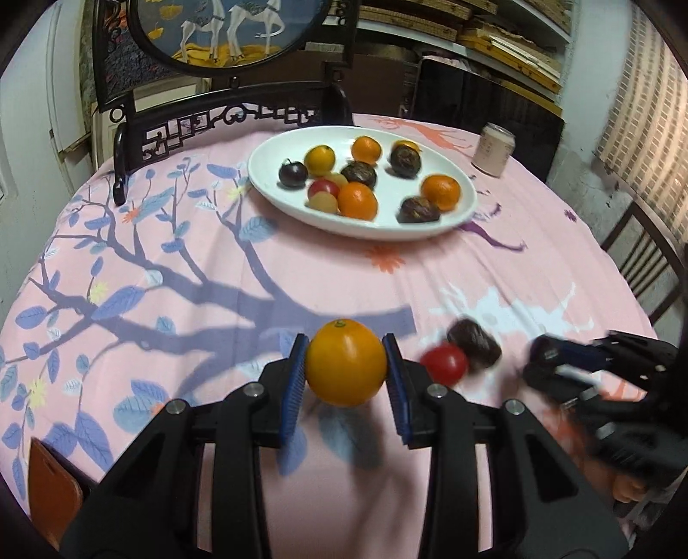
Question: Which of point (311, 326) or point (321, 148) is the shorter distance from the camera?
Answer: Point (311, 326)

Question: Okay, how far behind point (150, 213) does point (381, 177) sit?
Answer: About 8 centimetres

Question: point (527, 284) further from lens than point (126, 263)
(yes/no)
Answer: Yes

